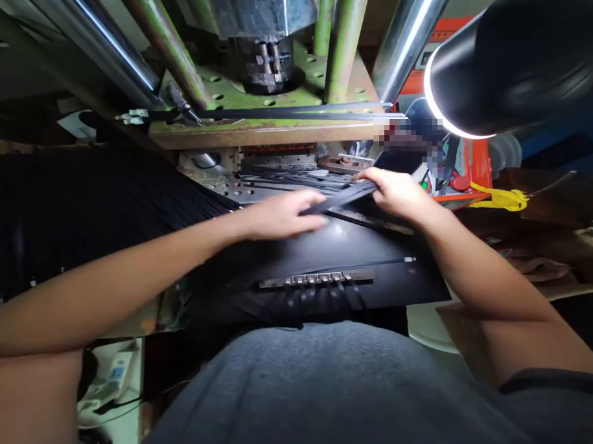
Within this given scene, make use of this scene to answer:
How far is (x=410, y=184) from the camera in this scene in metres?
0.258

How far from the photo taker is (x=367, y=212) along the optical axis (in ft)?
1.161

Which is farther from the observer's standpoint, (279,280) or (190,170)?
(190,170)

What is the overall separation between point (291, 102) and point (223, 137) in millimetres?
97

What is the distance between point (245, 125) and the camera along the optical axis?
0.219 meters

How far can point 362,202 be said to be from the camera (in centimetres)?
36.2

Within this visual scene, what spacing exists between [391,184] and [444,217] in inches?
3.35

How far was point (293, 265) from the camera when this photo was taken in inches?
13.38

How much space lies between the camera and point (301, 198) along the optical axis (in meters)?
0.244

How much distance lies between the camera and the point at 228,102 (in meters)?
0.235

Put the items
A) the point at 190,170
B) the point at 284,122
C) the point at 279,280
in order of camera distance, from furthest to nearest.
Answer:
the point at 190,170, the point at 279,280, the point at 284,122

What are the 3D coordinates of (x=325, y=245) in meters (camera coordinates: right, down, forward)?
(0.051, 0.055, 0.354)

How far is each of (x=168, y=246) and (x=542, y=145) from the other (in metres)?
1.532

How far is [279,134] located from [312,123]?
0.041m

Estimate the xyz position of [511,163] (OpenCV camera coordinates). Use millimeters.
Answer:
(1024, -367, 896)

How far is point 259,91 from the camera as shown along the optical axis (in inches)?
10.57

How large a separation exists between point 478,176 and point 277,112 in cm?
49.6

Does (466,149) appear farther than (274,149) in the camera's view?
Yes

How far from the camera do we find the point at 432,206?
0.807ft

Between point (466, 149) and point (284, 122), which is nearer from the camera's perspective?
point (284, 122)

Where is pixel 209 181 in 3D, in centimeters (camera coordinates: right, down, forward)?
(-17.5, -11.0, 41.5)

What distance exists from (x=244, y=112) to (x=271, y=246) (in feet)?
0.816

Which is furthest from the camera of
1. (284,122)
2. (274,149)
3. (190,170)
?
(190,170)
